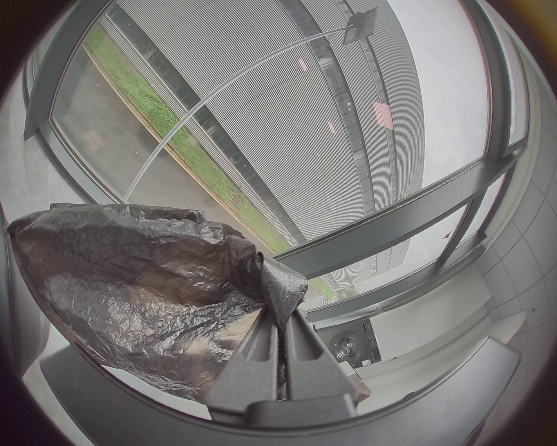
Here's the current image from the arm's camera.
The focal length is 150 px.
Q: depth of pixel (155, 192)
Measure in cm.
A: Looks like 49.2 centimeters.
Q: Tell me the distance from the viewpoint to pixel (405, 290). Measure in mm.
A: That's 1511 millimeters.
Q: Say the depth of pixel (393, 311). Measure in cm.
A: Roughly 161.4 centimeters.
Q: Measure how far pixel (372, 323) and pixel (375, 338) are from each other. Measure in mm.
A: 296 millimeters
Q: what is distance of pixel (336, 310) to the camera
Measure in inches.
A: It's roughly 69.5 inches from the lens.
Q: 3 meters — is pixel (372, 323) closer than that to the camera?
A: Yes
